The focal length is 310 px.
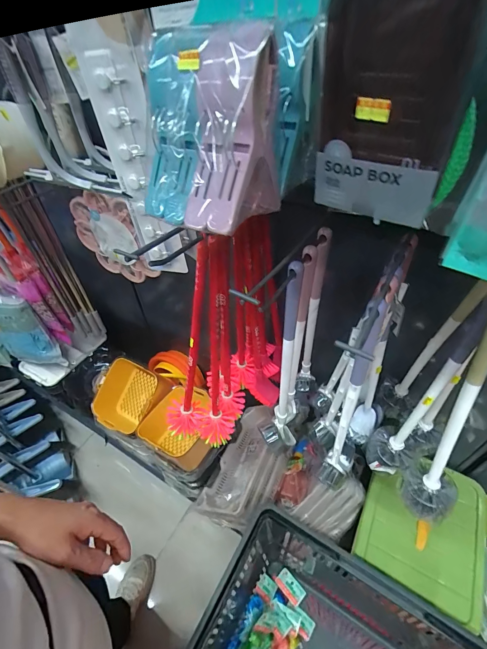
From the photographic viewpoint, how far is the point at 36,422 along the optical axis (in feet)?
4.556

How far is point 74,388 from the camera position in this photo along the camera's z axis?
52.03 inches

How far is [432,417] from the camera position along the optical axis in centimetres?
65.5

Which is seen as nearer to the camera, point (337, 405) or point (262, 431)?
point (337, 405)

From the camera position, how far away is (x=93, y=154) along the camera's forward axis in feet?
1.920

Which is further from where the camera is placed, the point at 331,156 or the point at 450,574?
the point at 450,574

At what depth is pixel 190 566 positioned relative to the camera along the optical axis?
1.289 meters

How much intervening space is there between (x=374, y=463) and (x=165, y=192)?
65.9 centimetres

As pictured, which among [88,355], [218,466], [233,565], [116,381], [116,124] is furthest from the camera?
[88,355]

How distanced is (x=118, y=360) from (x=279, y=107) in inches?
42.36

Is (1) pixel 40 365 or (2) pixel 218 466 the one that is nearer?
(2) pixel 218 466

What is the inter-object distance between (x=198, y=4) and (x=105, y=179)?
36.9 cm

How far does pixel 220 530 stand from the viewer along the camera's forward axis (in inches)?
52.96

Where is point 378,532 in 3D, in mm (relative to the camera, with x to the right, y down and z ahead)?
(343, 529, 790)

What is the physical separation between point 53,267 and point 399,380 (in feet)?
3.622

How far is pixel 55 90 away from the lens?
43.9cm

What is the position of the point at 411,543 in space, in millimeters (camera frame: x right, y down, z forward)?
(417, 545, 773)

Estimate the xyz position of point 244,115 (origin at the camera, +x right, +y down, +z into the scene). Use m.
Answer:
(0.001, -0.160, 0.238)

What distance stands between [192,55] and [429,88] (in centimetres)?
16.9

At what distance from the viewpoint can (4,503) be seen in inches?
14.34

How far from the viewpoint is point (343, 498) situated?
2.865 ft

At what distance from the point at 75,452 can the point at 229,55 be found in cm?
170.7

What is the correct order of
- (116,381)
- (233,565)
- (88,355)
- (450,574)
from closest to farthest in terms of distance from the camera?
1. (233,565)
2. (450,574)
3. (116,381)
4. (88,355)
